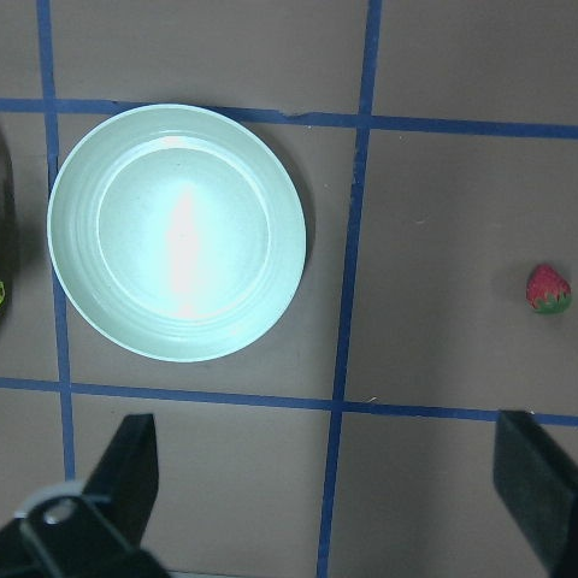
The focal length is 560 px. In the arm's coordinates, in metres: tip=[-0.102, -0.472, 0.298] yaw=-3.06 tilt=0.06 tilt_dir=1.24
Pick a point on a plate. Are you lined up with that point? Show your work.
Plate: at (176, 237)
Where the gripper would land: (315, 239)
Error right in the picture ≈ -0.111 m
Error up in the picture ≈ 0.003 m
Picture right, in the arm's axes = (cos(yaw), sin(yaw)) = (cos(-3.06), sin(-3.06)) = (-0.997, -0.082)
Picture up, in the arm's axes = (-sin(yaw), cos(yaw)) = (0.082, -0.997)
Move = error right * picture right + error up * picture up = -0.111 * (-0.997, -0.082) + 0.003 * (0.082, -0.997) = (0.111, 0.006) m
Goal = tip + move = (-0.102, -0.472) + (0.111, 0.006) = (0.009, -0.466) m
Distance to move = sqrt(0.111^2 + 0.006^2) = 0.111 m
Lined up (within 0.02 m)? 0.111 >= 0.02, so no
